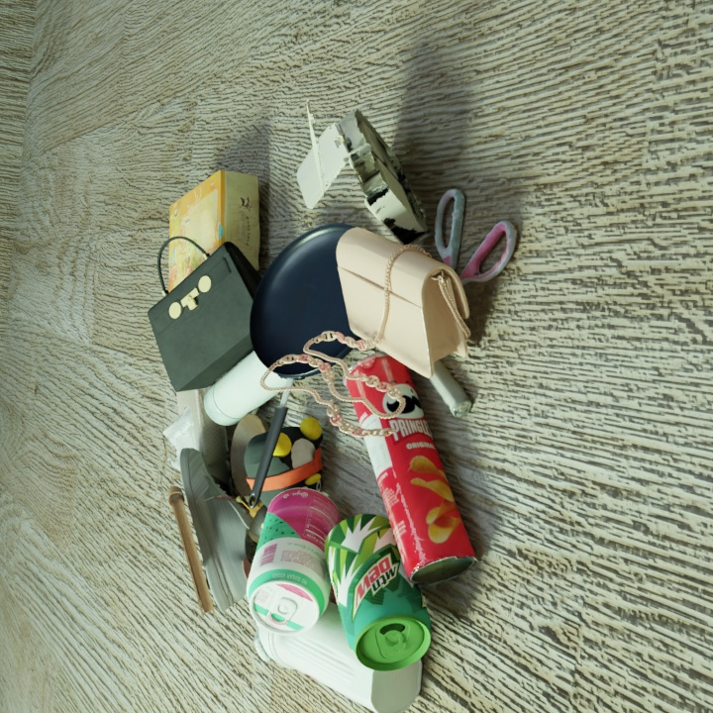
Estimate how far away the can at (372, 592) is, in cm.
91.0
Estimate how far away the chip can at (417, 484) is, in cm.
91.5
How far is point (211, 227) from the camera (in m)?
1.331
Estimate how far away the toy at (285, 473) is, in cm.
111.8
